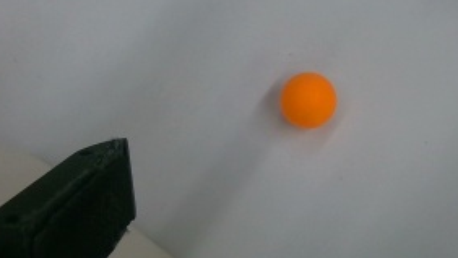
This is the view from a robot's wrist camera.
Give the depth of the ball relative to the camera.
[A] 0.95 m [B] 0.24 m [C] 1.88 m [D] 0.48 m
B
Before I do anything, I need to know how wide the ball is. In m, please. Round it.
0.04 m
